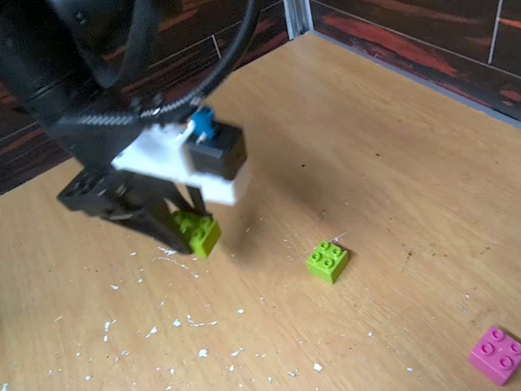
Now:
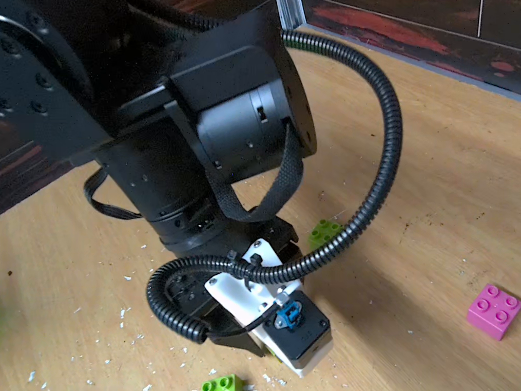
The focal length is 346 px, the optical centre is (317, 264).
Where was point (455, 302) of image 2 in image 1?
[457, 341]
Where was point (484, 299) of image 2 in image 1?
[488, 342]
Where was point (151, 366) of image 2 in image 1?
[135, 387]
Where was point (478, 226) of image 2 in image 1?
[482, 261]
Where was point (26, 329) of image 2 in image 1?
[1, 335]
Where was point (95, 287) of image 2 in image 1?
[79, 295]
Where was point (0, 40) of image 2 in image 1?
moved
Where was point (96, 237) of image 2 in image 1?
[83, 239]
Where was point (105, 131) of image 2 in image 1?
moved
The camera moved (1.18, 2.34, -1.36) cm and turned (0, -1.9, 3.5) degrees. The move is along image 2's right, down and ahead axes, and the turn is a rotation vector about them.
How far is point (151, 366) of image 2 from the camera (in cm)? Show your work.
In image 1: (135, 387)
Lens distortion: small, but non-square pixels can throw off triangulation
Estimated depth ≈ 35.2 cm
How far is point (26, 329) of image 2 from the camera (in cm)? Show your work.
In image 1: (1, 335)
Lens distortion: small
Without the rotation = (1, 335) rotated by (0, 1.9, -3.5) degrees = (26, 351)
Disparity in y = 351 - 329 = 22 px
Pixels from centre = 351 - 264 = 87 px
Depth = (focal length * move down - pixels from centre * move ahead) / disparity = (346 * 2.34 - 87 * (-1.36)) / 22 = (809.64 - (-118.32)) / 22 = 927.96 / 22 = 42.2 cm
